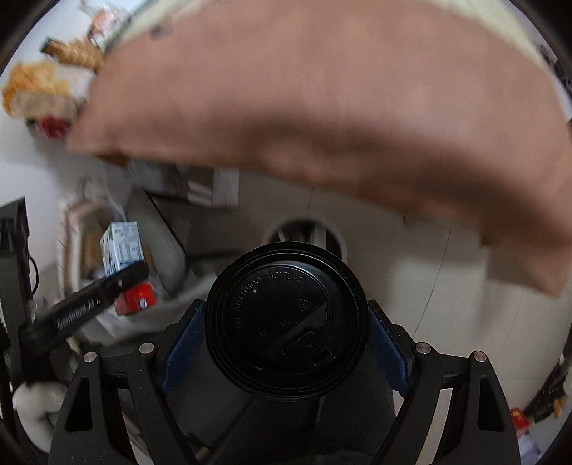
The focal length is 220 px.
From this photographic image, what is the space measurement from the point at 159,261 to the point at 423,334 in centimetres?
100.5

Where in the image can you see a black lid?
[288, 321]

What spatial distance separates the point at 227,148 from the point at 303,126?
0.07m

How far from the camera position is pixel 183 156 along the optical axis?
7.87 inches

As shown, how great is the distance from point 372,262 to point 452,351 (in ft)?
1.93

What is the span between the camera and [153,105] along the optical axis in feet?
0.61

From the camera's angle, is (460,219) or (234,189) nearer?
(460,219)

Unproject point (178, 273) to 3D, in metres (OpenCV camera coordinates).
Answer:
(-0.288, 0.086, 0.556)

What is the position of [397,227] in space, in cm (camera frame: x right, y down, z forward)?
(43.7, -5.5, 76.6)

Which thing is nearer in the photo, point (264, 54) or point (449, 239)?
point (264, 54)

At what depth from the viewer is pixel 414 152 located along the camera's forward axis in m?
0.12

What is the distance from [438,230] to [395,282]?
272 millimetres

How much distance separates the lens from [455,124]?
0.10 metres

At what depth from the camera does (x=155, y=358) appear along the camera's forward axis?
0.07 metres

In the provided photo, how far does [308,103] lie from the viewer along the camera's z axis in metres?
0.14

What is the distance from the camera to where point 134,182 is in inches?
23.80

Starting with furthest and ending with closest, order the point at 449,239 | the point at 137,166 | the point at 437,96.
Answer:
the point at 449,239
the point at 137,166
the point at 437,96

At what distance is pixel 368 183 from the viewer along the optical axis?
157mm
